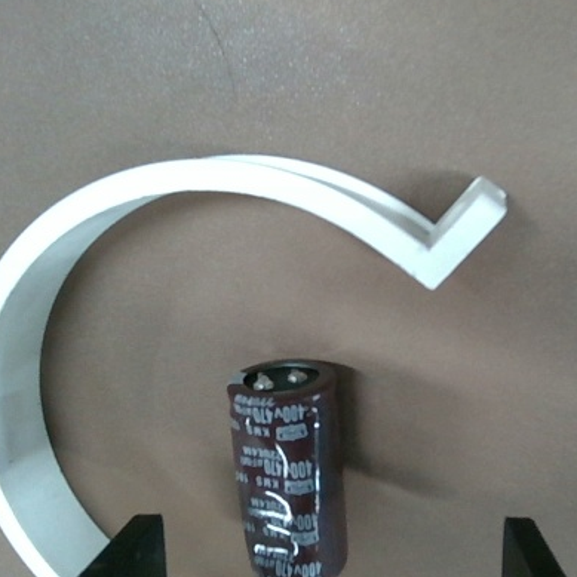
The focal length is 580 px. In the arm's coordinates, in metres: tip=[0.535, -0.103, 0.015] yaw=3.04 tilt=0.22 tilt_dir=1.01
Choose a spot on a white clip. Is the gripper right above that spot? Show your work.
White clip: pixel (22, 310)
Spot straight below the gripper: (333, 548)
Gap right in the picture ≈ -0.089 m
Gap up in the picture ≈ 0.067 m
Picture right, in the arm's axes = (cos(yaw), sin(yaw)) = (cos(3.04), sin(3.04)) = (-0.995, 0.101)
Picture up, in the arm's axes = (-sin(yaw), cos(yaw)) = (-0.101, -0.995)
Move = gap right × picture right + gap up × picture up = -0.089 × (-0.995, 0.101) + 0.067 × (-0.101, -0.995) = (0.082, -0.076) m
Goal = tip + move = (0.535, -0.103) + (0.082, -0.076) = (0.617, -0.179) m
Length of the move = √(0.082² + (-0.076)²) = 0.112 m
Lined up (within 0.02 m)? 0.112 ≥ 0.02, so no
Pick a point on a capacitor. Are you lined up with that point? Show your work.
Capacitor: pixel (288, 472)
Spot straight below the gripper: (333, 548)
Gap right in the picture ≈ -0.011 m
Gap up in the picture ≈ 0.027 m
Picture right, in the arm's axes = (cos(yaw), sin(yaw)) = (cos(3.04), sin(3.04)) = (-0.995, 0.101)
Picture up, in the arm's axes = (-sin(yaw), cos(yaw)) = (-0.101, -0.995)
Move = gap right × picture right + gap up × picture up = -0.011 × (-0.995, 0.101) + 0.027 × (-0.101, -0.995) = (0.008, -0.028) m
Goal = tip + move = (0.535, -0.103) + (0.008, -0.028) = (0.543, -0.131) m
Length of the move = √(0.008² + (-0.028)²) = 0.029 m
Lined up (within 0.02 m)? 0.029 ≥ 0.02, so no
